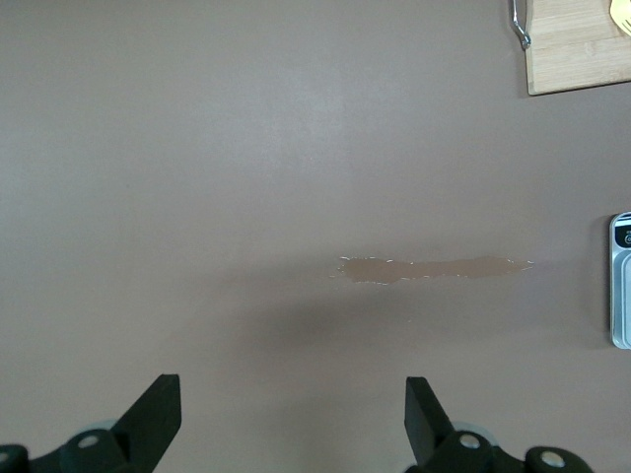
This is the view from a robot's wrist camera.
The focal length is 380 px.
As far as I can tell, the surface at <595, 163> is 52.9 centimetres from the camera.
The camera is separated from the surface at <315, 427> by 59.9 centimetres.
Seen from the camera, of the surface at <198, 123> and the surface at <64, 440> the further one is the surface at <64, 440>.
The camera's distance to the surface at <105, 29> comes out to 50.3 centimetres.
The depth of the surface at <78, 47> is 50.7 centimetres.
